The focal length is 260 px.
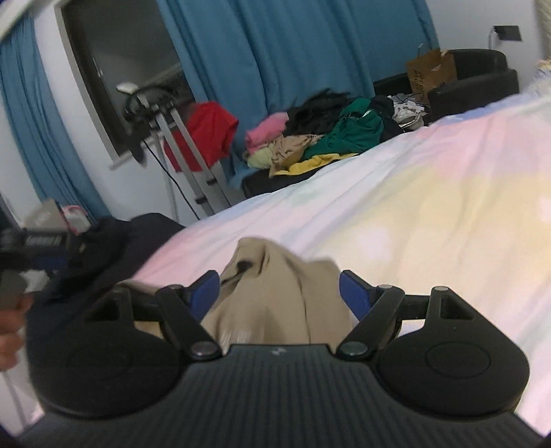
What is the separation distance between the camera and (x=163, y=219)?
1.770 feet

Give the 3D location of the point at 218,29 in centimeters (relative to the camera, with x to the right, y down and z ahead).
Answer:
(-34.4, -102.6, 111.5)

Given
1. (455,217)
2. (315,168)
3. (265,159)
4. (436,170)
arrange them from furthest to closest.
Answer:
(265,159) → (315,168) → (436,170) → (455,217)

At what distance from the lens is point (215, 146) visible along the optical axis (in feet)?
3.654

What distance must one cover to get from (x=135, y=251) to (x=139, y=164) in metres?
1.319

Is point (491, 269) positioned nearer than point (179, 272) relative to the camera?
Yes

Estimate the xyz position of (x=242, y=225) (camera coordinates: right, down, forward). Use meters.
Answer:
(-0.067, 0.019, 0.452)

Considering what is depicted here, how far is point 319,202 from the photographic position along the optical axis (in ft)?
1.329

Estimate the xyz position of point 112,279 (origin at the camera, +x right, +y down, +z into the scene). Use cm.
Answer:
(-33.0, 12.8, 41.3)

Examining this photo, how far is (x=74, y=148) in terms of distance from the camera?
4.507 ft

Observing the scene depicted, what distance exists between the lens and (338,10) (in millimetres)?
1145

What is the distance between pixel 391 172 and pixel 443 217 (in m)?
0.129

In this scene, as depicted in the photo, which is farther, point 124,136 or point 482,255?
point 124,136

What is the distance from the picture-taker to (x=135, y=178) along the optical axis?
1.555 metres

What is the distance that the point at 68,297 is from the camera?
364 mm

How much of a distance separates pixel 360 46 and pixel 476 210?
143.0cm

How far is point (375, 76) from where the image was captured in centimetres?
136.1

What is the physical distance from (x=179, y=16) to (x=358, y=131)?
1192 millimetres

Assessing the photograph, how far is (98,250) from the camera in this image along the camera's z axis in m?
0.407

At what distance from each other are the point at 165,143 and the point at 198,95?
0.443 metres

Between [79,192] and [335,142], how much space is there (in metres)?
1.770

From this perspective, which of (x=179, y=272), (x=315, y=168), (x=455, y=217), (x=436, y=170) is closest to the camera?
(x=455, y=217)

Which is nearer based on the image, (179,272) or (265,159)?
(179,272)
